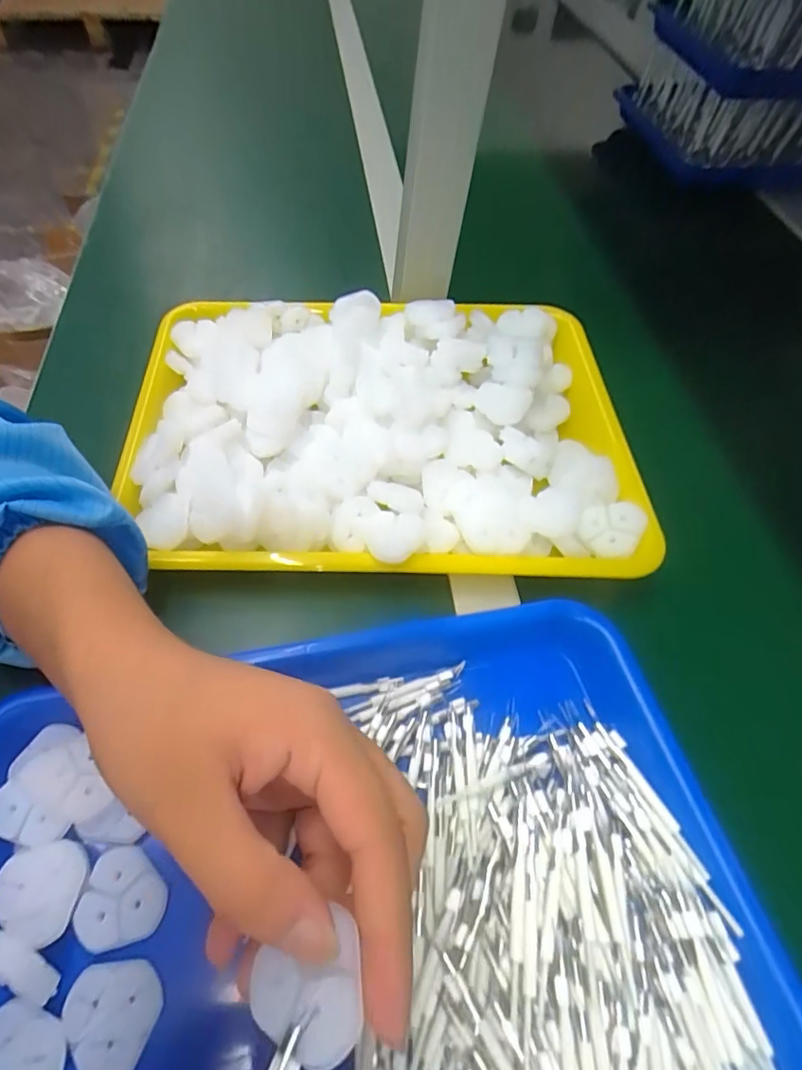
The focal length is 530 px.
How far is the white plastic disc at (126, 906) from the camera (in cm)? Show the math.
Edges: (120, 846), (120, 948)
Real size ~ 4.4 cm
Apparent size = 948 - 846 = 102 px
Depth = focal length * real size / apparent size = 530 * 4.4 / 102 = 22.9 cm
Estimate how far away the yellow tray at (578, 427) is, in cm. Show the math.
Edges: (113, 480), (644, 484)
Real size ~ 36.6 cm
Apparent size = sqrt((644 - 113)**2 + (484 - 480)**2) = 531 px
Depth = focal length * real size / apparent size = 530 * 36.6 / 531 = 36.5 cm
